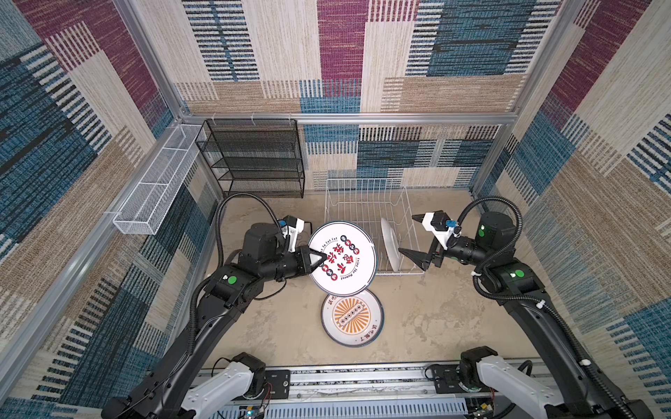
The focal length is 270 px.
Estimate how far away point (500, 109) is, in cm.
96.6
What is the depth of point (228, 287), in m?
0.475
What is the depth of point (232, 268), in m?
0.517
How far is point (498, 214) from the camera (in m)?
0.540
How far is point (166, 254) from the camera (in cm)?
87.4
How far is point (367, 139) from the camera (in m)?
1.066
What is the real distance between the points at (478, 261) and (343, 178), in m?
0.755
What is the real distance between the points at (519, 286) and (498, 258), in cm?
6.3
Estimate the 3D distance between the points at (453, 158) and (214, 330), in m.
1.092
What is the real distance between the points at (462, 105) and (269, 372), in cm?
108.5
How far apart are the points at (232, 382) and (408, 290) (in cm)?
60.3
